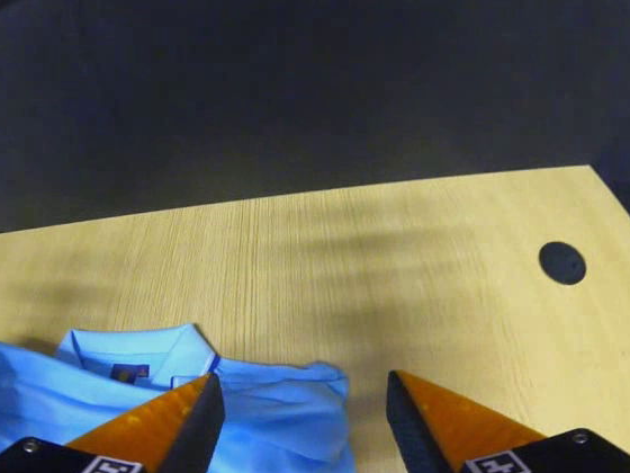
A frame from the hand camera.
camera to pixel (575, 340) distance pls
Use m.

0.234m

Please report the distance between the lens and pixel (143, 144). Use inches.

11.4in

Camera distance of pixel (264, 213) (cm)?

37.2cm

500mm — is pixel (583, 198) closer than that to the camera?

Yes

